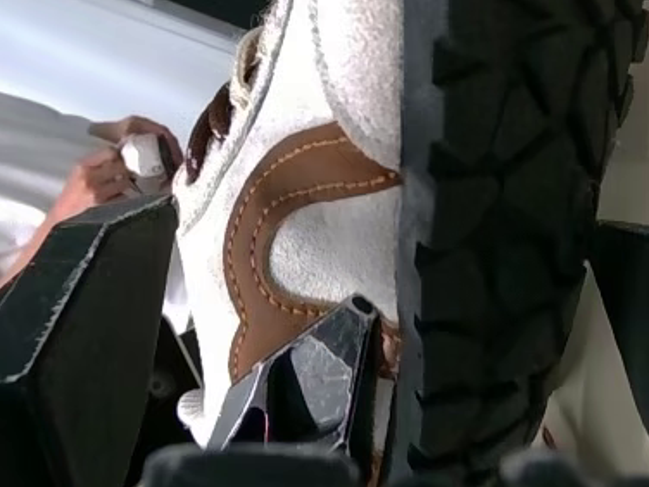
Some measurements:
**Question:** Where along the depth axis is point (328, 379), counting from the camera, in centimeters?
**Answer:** 9 centimeters.

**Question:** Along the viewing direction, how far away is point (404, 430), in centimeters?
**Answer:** 10 centimeters.

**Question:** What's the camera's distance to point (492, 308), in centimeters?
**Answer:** 9 centimeters.

